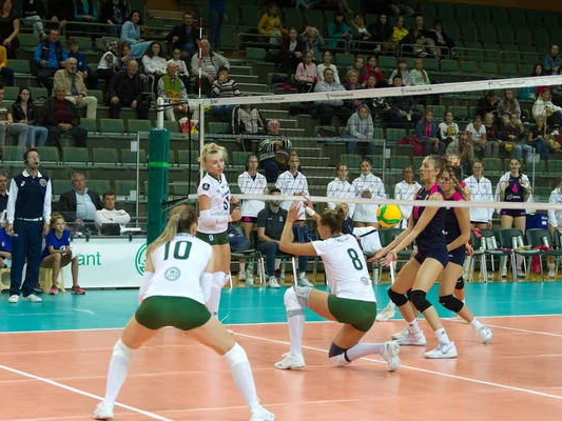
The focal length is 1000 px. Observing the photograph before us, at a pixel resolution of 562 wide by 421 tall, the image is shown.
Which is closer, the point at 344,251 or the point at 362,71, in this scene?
the point at 344,251

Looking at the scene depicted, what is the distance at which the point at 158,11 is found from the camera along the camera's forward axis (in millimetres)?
23810

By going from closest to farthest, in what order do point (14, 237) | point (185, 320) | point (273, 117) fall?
point (185, 320), point (14, 237), point (273, 117)

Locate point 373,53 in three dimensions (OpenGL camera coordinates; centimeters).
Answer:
(226, 384, -2419)

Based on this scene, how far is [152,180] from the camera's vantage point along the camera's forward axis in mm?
12141

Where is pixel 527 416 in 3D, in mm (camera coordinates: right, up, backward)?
(1652, -1380, -6641)

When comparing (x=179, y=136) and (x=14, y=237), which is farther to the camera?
(x=179, y=136)

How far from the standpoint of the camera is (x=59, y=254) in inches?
583

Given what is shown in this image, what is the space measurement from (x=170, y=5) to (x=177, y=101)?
11.1 metres

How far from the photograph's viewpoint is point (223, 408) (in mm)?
6799

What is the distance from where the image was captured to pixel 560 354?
967 centimetres

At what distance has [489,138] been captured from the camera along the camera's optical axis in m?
16.2

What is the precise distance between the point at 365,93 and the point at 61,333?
420 cm

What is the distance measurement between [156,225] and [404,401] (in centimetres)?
556

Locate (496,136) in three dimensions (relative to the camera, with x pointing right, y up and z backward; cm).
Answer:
(351, 121, -1619)

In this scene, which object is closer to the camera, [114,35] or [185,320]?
[185,320]

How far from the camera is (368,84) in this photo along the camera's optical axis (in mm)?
20648

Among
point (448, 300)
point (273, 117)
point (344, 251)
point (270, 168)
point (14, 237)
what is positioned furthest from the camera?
point (273, 117)

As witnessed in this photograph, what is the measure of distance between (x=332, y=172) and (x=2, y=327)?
7.45 meters

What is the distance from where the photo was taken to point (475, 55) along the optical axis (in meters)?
25.8

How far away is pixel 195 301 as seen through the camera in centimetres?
630

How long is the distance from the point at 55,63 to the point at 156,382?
12.5 metres

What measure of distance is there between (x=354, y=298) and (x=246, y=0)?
57.7 ft
